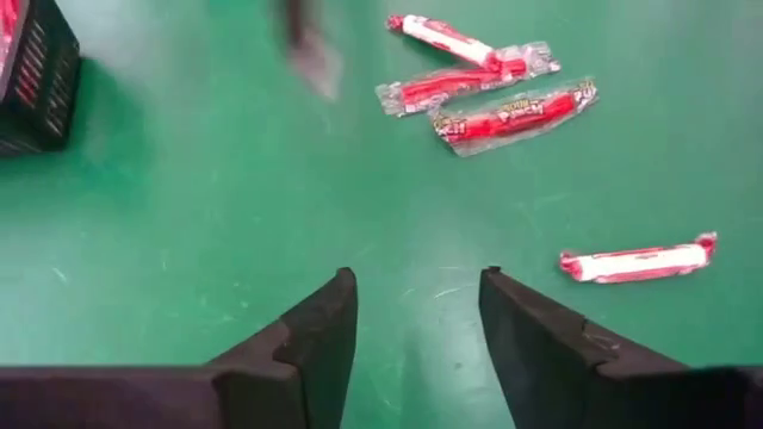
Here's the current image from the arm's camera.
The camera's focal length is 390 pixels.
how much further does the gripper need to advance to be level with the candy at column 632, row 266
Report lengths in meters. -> The forward offset of the candy at column 632, row 266 from the gripper's fingertips along the tool axis is 0.070 m.
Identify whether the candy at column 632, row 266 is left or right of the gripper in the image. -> To line up with the candy at column 632, row 266, the gripper must shift right.
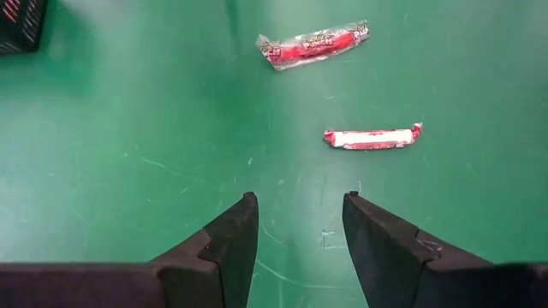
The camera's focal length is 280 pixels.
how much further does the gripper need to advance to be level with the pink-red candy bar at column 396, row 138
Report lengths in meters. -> The forward offset of the pink-red candy bar at column 396, row 138 from the gripper's fingertips along the tool axis is 0.116 m.
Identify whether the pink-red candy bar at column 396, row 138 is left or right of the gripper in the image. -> To line up with the pink-red candy bar at column 396, row 138, the gripper must shift right.
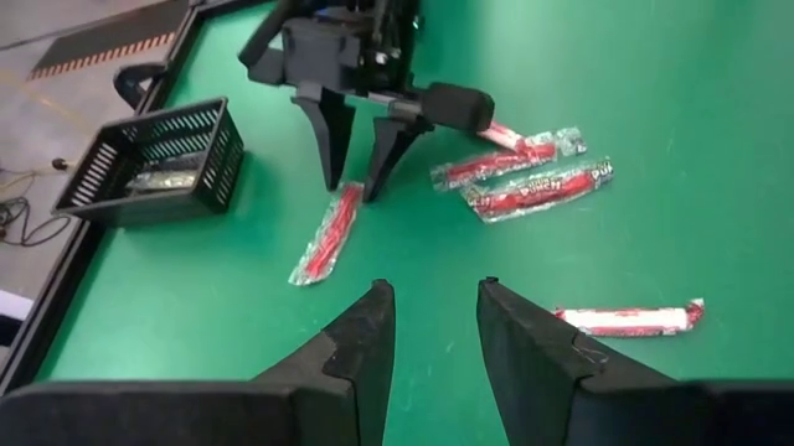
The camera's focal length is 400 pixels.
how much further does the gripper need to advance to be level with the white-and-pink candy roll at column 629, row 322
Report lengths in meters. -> The forward offset of the white-and-pink candy roll at column 629, row 322 from the gripper's fingertips along the tool axis is 0.094 m.
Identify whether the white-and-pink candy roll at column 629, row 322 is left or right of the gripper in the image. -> To line up with the white-and-pink candy roll at column 629, row 322, the gripper must shift right.
